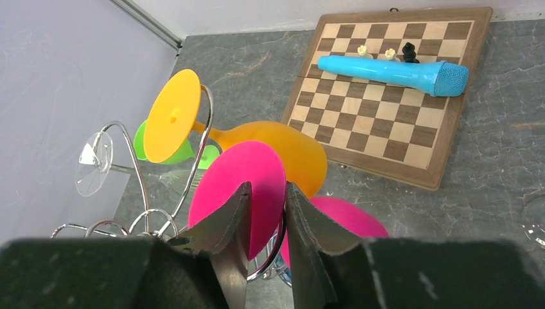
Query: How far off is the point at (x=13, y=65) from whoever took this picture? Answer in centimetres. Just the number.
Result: 60.8
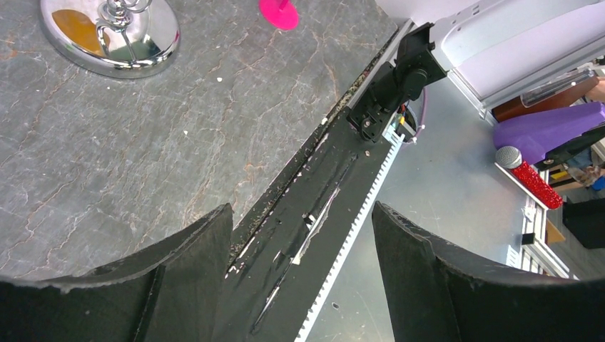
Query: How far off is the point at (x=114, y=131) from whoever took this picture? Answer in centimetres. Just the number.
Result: 34.4
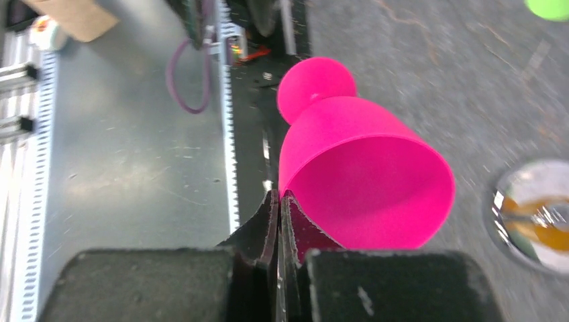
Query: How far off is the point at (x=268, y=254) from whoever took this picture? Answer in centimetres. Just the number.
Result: 7.2
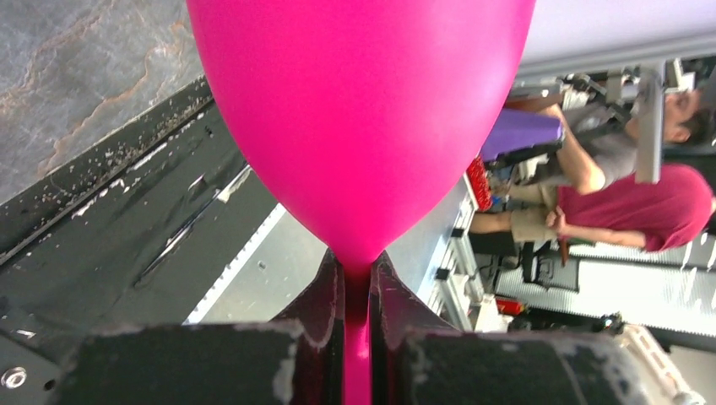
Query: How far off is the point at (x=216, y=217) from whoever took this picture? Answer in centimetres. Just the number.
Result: 31.6
